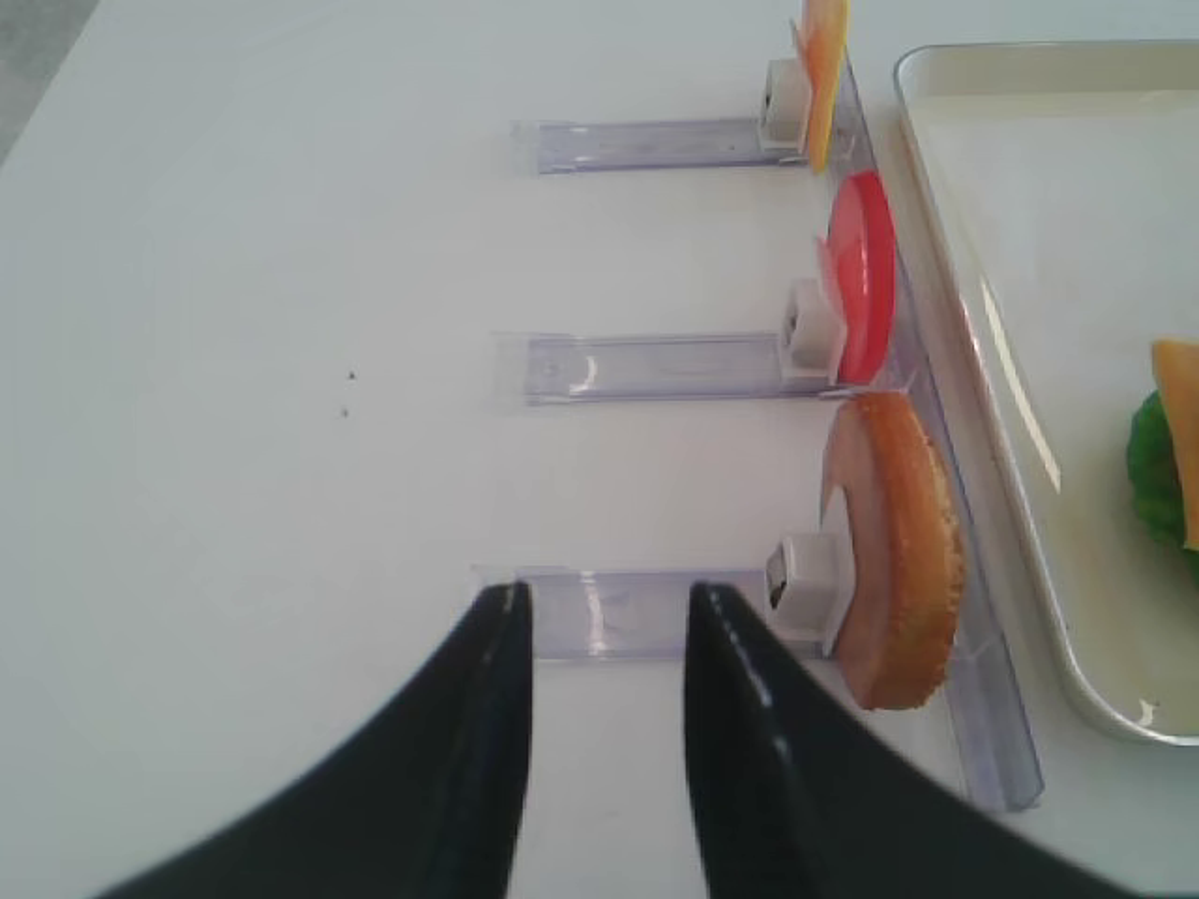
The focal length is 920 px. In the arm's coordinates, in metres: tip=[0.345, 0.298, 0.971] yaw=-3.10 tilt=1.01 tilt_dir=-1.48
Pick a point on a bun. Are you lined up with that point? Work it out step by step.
Bun: pixel (881, 454)
Spot straight below the gripper: (649, 872)
Offset right in the picture ≈ 0.064 m
Offset up in the picture ≈ 0.077 m
Picture right, in the arm's axes = (cos(yaw), sin(yaw)) = (cos(-3.10), sin(-3.10)) = (-0.999, -0.042)
Picture up, in the arm's axes = (-sin(yaw), cos(yaw)) = (0.042, -0.999)
Move = offset right · picture right + offset up · picture up = 0.064 · (-0.999, -0.042) + 0.077 · (0.042, -0.999) = (-0.061, -0.080) m
New position = tip + move = (0.345, 0.298) + (-0.061, -0.080) = (0.284, 0.218) m
Length of the move = √((-0.061)² + (-0.080)²) = 0.101 m
Lined up (within 0.02 m)? 0.101 ≥ 0.02, so no
